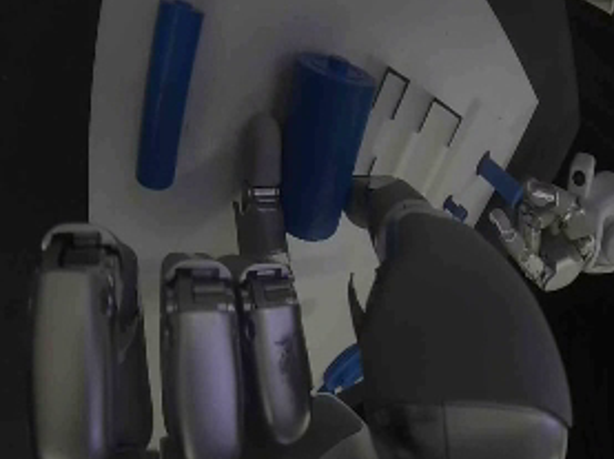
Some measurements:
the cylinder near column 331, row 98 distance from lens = 10 cm
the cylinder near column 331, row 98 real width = 3 cm
